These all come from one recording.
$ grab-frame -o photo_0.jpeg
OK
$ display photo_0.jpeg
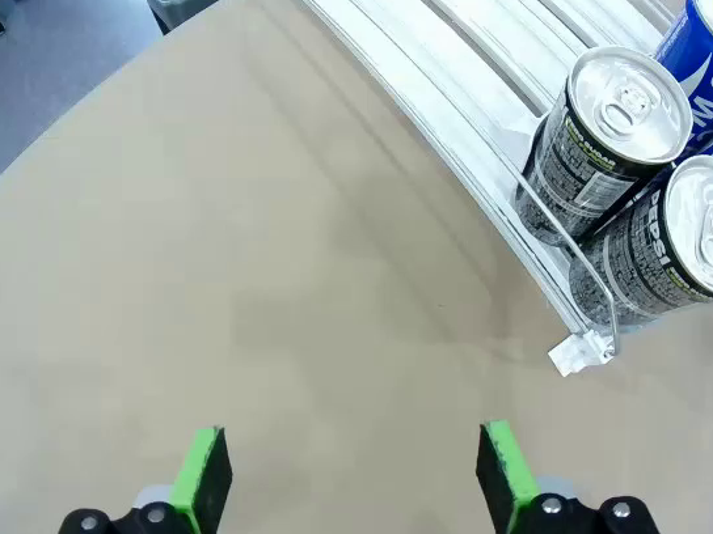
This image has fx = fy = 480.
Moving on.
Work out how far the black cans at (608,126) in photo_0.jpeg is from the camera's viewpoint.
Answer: 14.6 cm
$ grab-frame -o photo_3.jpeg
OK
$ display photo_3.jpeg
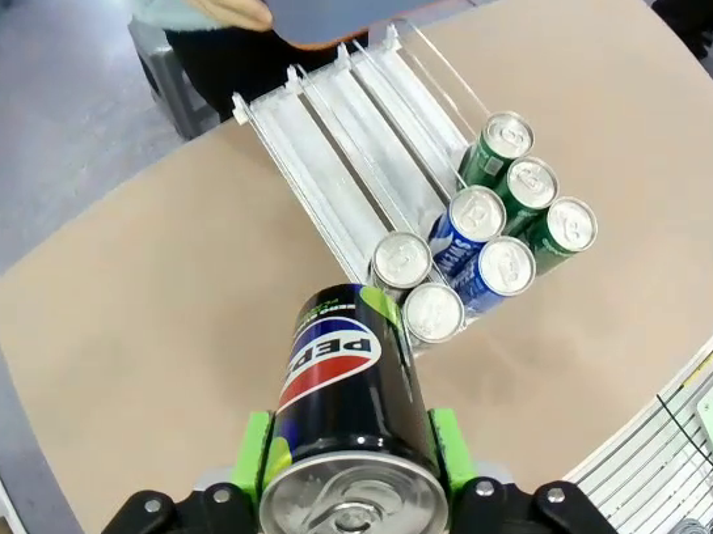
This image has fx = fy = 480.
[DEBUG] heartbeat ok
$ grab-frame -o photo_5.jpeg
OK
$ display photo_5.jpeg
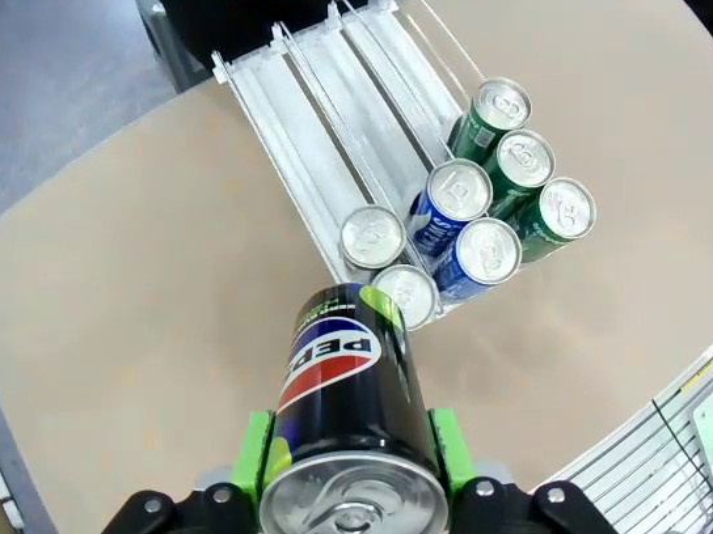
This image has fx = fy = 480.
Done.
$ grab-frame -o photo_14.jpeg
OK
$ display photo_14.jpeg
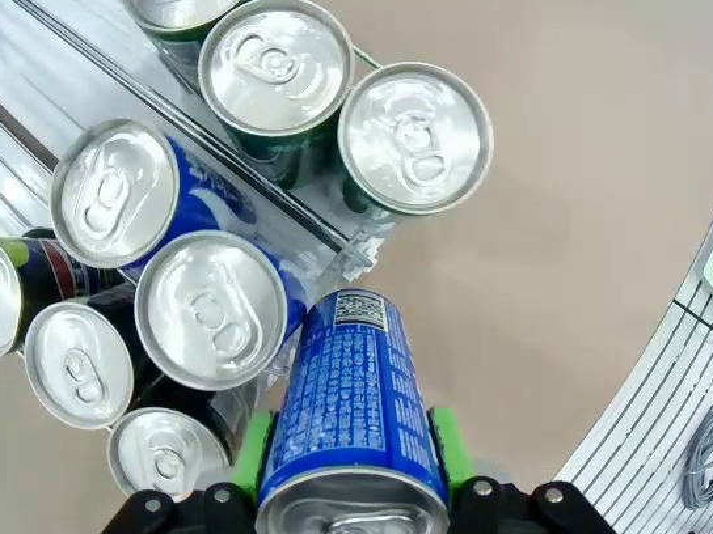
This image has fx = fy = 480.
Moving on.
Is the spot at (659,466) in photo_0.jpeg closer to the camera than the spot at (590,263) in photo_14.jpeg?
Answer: Yes
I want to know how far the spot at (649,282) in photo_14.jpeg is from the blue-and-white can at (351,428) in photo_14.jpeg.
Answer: 31.3 cm
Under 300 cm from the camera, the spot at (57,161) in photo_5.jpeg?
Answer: Yes
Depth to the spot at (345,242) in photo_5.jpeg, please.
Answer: 36.8 cm
